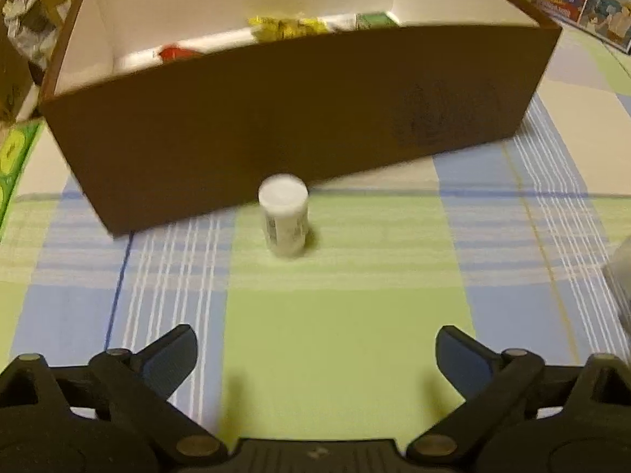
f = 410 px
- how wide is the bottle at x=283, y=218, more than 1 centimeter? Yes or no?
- Yes.
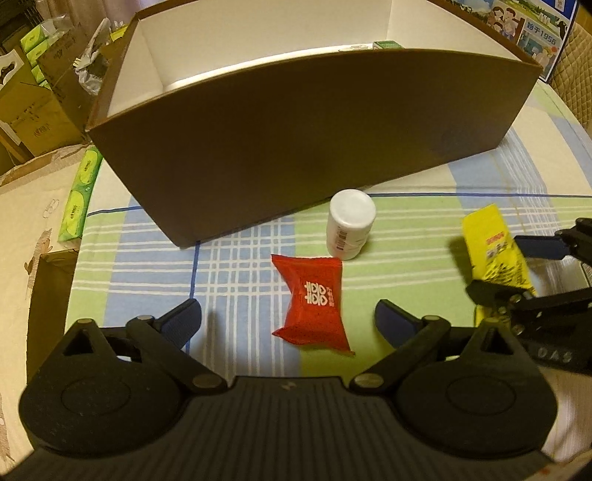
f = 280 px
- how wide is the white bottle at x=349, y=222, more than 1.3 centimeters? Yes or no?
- Yes.
